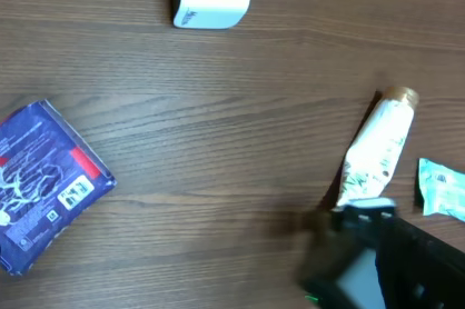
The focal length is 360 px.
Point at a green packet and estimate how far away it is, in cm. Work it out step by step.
Position in the image: (458, 193)
Opposite edges: (450, 215), (462, 173)
Apparent size = √((462 - 450)² + (215 - 173)²) = 44 px
Actual size ≈ 6.8 cm
Distance from the camera = focal length × actual size / apparent size = 360 × 6.8 / 44 = 55.6 cm
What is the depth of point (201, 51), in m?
0.484
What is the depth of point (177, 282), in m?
0.432
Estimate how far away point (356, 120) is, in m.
0.543
